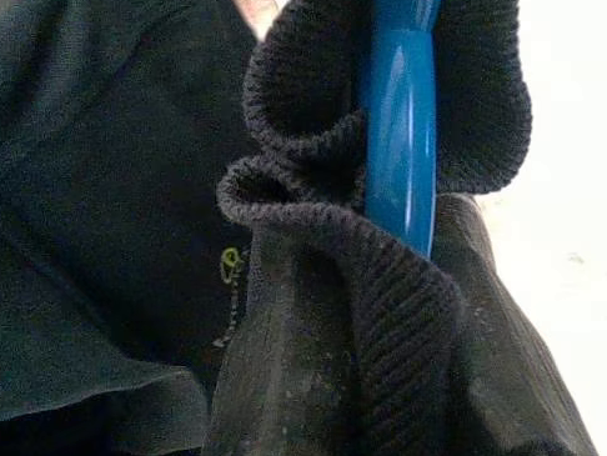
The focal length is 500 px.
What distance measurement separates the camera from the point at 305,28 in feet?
0.22

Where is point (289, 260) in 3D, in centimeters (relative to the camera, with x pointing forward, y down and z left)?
(6.6, 0.4, 0.2)

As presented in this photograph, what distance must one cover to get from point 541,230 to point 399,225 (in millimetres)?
778

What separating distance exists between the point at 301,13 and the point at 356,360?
0.145 feet

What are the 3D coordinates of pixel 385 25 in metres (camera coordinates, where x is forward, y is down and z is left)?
(0.064, -0.026, -0.011)

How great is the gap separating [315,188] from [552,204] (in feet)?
2.62

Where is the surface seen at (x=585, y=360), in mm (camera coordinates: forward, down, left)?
(676, 182, -388)

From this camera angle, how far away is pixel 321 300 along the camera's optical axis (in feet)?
0.20

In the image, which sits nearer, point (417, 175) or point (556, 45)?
point (417, 175)

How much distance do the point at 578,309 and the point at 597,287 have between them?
0.04 metres

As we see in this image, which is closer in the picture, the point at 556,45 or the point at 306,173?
the point at 306,173

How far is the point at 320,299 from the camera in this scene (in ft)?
0.20

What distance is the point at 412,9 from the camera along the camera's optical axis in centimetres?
6.2

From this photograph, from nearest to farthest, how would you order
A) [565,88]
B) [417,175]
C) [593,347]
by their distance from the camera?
[417,175]
[593,347]
[565,88]

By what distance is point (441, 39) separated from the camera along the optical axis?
6.8cm

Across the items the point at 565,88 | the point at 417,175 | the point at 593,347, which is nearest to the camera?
the point at 417,175

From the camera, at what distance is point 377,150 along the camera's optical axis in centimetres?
6.4

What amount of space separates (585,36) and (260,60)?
1012 millimetres

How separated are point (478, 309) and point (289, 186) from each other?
0.03m

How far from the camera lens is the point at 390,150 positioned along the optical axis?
0.205 feet

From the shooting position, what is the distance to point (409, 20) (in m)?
0.06

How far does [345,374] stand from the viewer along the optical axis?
0.187 feet
